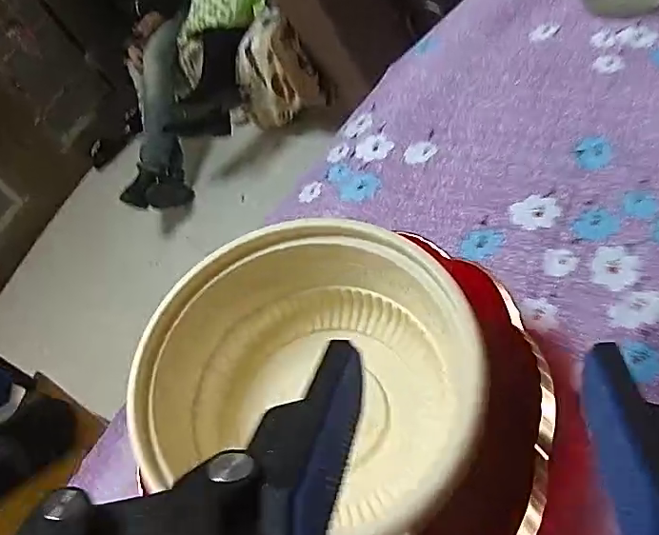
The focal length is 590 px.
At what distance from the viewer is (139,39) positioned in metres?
2.098

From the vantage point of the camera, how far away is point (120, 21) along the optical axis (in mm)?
2183

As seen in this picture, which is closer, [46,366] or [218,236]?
[218,236]

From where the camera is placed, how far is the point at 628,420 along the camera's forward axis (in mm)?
87

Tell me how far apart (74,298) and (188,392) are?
2.172m

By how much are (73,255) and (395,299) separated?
2460 mm

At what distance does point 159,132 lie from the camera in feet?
6.529

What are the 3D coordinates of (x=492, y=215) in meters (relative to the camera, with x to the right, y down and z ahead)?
(0.087, -0.028, 0.305)

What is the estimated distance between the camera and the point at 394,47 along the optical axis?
4.726 ft

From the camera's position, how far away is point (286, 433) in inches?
3.78

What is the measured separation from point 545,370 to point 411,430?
0.066 m

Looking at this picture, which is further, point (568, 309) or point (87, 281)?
point (87, 281)

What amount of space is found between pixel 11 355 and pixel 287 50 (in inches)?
71.07

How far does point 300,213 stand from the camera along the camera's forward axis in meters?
0.386

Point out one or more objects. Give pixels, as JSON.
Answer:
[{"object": "cream bowls", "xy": [297, 378]}]

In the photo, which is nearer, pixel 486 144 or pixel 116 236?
pixel 486 144

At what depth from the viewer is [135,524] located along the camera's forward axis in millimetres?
78

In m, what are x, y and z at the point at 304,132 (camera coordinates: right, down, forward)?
(-0.091, -0.440, 1.909)
